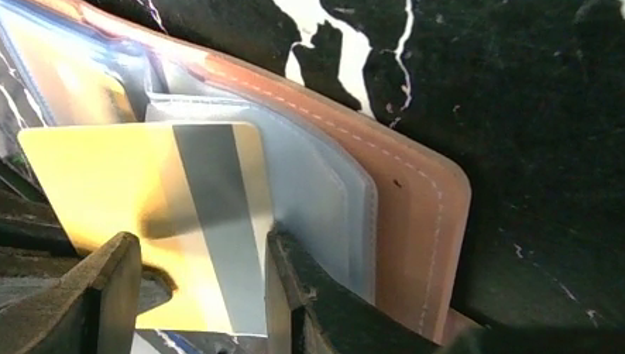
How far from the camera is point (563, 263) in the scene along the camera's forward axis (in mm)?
97

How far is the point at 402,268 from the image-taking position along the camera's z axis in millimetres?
122

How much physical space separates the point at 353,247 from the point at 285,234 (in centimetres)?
1.9

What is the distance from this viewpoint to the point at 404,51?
9.1 centimetres

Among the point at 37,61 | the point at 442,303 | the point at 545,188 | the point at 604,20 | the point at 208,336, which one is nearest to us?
the point at 604,20

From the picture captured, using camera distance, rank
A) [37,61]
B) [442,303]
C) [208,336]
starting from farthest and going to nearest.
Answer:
[208,336]
[37,61]
[442,303]

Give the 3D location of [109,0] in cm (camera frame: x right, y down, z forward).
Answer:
(-4.9, -4.2, 14.1)

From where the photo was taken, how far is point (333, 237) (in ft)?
0.42

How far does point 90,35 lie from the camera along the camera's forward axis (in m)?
0.14

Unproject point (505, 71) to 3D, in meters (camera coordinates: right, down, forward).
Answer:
(0.024, -0.014, 0.082)

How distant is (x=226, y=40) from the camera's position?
11.9 cm

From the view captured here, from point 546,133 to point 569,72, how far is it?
1.0 centimetres

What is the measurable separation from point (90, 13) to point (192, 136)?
0.131 ft

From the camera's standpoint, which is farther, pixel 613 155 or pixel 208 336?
pixel 208 336

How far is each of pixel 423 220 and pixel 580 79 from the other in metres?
0.04

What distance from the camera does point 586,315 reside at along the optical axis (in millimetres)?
102

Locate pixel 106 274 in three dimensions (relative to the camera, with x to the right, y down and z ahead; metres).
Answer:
(-0.038, 0.018, 0.109)

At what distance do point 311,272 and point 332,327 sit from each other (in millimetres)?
27

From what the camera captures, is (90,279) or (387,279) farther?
(387,279)

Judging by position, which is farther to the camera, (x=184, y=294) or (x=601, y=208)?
(x=184, y=294)

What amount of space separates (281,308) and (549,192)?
50mm

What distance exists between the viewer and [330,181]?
4.60 inches

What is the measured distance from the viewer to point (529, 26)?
7.6cm
